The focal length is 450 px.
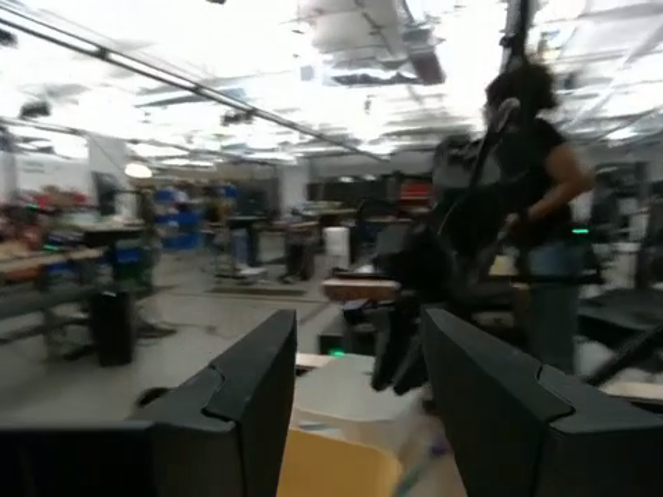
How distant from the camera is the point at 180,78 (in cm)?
470.5

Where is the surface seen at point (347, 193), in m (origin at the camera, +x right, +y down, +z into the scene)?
(0.205, -0.707, 5.835)

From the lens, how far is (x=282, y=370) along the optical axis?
82 millimetres

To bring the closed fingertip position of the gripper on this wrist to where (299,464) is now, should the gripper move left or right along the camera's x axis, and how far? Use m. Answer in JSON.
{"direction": "left", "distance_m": 0.042}

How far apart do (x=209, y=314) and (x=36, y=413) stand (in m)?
2.11

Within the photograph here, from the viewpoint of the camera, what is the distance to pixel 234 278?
19.393ft

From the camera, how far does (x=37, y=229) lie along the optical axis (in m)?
3.83

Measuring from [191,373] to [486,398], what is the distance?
3.40 metres

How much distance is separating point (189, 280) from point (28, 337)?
90.71 inches

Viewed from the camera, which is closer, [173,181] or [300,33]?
[300,33]

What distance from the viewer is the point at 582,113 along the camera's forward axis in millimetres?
4894

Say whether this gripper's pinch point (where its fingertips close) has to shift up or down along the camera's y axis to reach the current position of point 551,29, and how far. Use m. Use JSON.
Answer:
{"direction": "up", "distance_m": 2.050}

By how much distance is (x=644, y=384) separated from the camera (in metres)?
0.71

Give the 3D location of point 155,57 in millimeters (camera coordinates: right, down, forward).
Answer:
(-1774, -1926, 4469)

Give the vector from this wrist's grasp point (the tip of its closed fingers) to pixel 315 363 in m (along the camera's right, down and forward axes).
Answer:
(-0.039, 0.200, 0.741)

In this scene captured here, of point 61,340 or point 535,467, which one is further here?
point 61,340

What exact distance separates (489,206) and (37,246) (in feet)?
14.17

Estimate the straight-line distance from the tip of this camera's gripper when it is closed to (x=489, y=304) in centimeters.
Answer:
27.9

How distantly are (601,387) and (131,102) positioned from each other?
5.93m

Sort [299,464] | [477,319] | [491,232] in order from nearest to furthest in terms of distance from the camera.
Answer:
[477,319] < [491,232] < [299,464]

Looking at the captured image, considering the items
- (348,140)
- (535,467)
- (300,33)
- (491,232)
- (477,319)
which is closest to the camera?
(535,467)

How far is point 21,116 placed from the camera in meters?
4.44

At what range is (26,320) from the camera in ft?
12.62

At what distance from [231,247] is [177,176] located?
1169 millimetres

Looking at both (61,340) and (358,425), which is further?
(61,340)

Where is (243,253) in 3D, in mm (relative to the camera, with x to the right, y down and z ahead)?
(-1163, 65, 5927)

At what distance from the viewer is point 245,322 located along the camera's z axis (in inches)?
169.44
